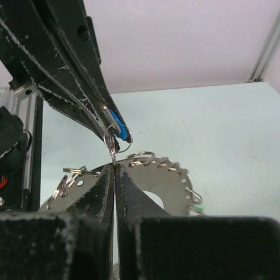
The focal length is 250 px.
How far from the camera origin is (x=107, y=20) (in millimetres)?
653

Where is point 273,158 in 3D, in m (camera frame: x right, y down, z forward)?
(0.308, 0.043, 0.610)

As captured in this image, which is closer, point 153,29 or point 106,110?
point 106,110

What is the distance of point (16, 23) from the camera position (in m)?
0.132

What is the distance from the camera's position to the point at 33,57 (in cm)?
14.3

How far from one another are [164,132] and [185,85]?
30.1cm

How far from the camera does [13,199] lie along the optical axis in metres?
0.454

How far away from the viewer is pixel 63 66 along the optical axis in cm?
15.2

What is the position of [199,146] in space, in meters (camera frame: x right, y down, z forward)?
(0.140, 0.016, 0.614)

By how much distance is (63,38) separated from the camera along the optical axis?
5.82 inches

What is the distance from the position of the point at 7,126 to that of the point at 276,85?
0.781m

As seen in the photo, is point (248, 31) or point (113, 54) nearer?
point (113, 54)

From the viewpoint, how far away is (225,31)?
761mm

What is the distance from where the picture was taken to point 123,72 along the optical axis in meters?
0.775

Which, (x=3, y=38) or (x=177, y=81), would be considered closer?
(x=3, y=38)

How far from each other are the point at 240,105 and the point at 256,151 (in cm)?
17.5

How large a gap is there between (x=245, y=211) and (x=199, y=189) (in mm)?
94

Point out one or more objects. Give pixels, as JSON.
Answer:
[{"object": "thin small split ring", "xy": [111, 141]}, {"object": "keyring", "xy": [144, 154]}]
